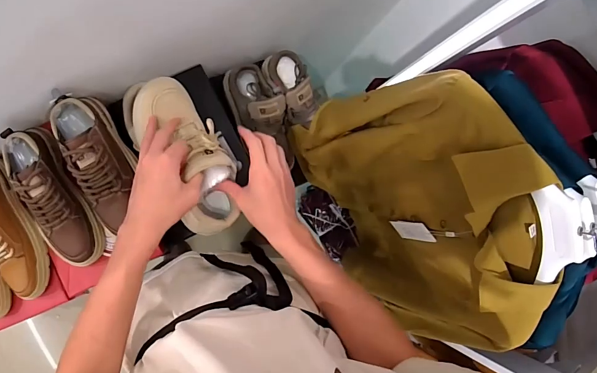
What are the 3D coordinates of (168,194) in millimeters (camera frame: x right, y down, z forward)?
(-162, 9, 455)

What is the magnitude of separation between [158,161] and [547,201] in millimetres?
478

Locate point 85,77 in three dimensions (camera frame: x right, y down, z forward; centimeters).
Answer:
(-35.5, -20.1, 56.1)

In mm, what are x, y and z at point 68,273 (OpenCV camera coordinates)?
(-414, 154, 583)

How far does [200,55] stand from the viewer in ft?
2.47

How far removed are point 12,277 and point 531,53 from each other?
37.35 inches

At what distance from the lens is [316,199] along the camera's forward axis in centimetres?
145.4

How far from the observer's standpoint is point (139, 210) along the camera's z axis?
1.475 ft

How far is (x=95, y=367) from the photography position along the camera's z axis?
0.37 meters

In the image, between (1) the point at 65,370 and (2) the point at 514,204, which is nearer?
(1) the point at 65,370

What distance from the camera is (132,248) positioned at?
42.6 cm

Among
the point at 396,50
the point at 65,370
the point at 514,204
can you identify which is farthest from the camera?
the point at 396,50

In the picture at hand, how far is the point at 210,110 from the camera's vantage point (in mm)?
738

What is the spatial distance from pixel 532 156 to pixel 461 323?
1.117 ft

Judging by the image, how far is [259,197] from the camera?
1.760ft

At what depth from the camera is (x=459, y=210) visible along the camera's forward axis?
52.3 cm

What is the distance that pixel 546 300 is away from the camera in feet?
1.47

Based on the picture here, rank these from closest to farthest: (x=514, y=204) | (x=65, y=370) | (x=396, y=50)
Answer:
1. (x=65, y=370)
2. (x=514, y=204)
3. (x=396, y=50)

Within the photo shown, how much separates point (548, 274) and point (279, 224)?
14.98 inches

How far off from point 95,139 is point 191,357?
358 mm

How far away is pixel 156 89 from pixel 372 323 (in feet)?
1.53
